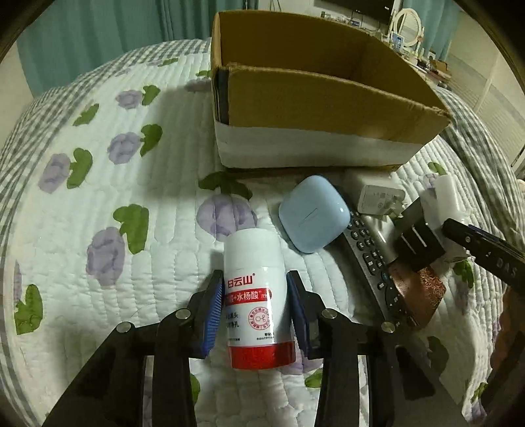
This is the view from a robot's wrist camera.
Question: In the real world, how wide is the light blue case?
Answer: 4.7cm

Question: Of the two, the light blue case and the open cardboard box, which is closest to the camera?
Answer: the open cardboard box

Question: Please compute the straight-line distance between the light blue case at pixel (x=312, y=217) and the red cap at pixel (x=262, y=356).
Answer: 9.2cm

Question: At what distance from the camera does the red cap appear?
Answer: 8.0cm

